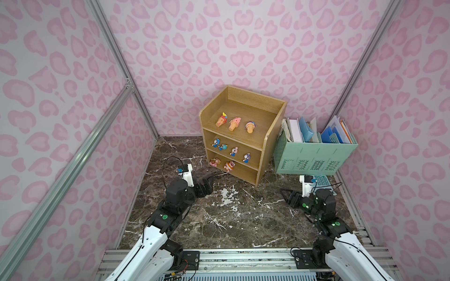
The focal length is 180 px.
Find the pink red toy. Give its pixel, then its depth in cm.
(229, 166), 99.9 cm
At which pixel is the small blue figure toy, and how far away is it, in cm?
(217, 141), 93.2 cm
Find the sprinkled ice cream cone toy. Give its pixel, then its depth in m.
(223, 119), 0.813 m
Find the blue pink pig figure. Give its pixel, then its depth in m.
(234, 150), 0.892 m
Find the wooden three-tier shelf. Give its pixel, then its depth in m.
(239, 125), 0.808 m
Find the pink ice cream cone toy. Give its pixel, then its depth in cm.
(234, 123), 79.0 cm
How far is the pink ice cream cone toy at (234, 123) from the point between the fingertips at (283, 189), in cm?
37.6
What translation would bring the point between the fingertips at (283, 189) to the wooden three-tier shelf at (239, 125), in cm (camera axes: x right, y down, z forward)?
-19.9, -29.4, -0.1
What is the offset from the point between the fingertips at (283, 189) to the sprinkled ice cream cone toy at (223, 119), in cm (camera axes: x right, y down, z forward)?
-27.5, -32.5, 0.4
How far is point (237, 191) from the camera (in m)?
0.959
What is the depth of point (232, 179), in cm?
101.6
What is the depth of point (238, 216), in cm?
87.3
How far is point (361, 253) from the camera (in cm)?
50.7
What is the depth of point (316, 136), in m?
0.877
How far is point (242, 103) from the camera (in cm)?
93.2
